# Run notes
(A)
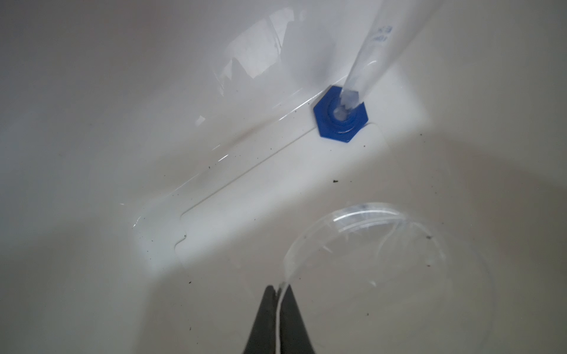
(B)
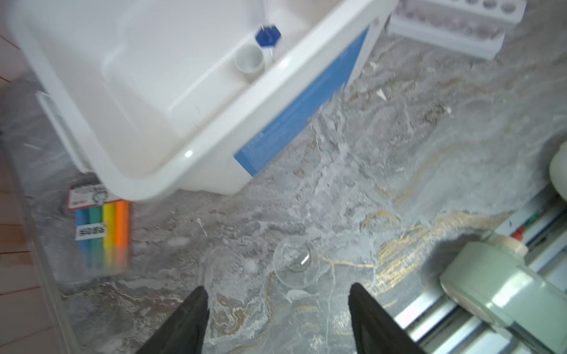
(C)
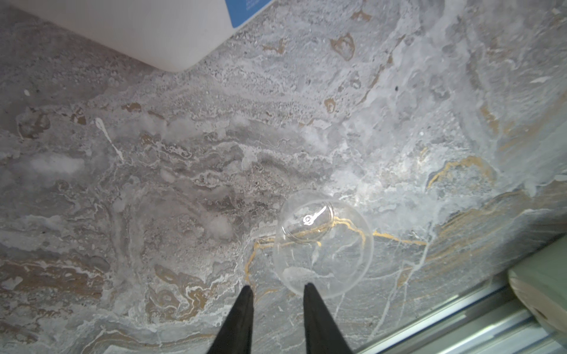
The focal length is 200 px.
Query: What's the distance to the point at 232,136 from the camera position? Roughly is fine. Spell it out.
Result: One hundred thirty-three millimetres.
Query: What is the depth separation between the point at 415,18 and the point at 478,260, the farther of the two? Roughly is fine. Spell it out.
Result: Thirty-eight millimetres.
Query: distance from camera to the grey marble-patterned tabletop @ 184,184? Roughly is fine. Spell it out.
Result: One hundred thirty-eight millimetres.
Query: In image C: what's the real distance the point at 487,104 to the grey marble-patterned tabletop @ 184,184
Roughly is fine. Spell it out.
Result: Two hundred seventeen millimetres.
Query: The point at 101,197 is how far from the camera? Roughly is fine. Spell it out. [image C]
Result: One hundred thirty-seven millimetres.
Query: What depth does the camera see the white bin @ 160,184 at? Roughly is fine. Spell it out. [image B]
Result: One hundred twenty-four millimetres.
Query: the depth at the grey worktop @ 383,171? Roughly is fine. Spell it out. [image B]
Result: Two hundred seventy-nine millimetres.
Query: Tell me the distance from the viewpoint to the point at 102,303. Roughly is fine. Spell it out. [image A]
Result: Two hundred ten millimetres.
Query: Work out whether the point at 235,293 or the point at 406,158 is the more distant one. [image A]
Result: The point at 235,293.
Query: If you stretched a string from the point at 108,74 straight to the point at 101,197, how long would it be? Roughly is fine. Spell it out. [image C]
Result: Seventy-five millimetres.
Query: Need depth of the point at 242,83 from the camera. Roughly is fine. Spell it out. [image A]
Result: One hundred seventy millimetres.
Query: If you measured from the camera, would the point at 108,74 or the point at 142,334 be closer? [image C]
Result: The point at 108,74.
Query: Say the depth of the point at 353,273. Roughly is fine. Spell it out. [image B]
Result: Two hundred fifty-seven millimetres.
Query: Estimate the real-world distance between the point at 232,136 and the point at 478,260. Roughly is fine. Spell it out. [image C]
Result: Two hundred seventeen millimetres.
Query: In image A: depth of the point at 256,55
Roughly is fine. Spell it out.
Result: One hundred sixty-seven millimetres.
